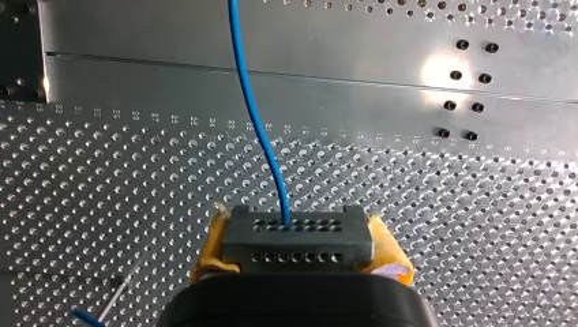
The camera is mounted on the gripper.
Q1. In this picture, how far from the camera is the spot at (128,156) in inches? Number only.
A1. 17.6

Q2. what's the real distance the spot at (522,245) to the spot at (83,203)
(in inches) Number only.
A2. 20.1

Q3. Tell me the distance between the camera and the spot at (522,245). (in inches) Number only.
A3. 19.1

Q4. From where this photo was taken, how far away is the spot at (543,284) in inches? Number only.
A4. 19.7

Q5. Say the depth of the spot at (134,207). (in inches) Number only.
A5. 18.4

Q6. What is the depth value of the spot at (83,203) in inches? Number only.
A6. 18.4

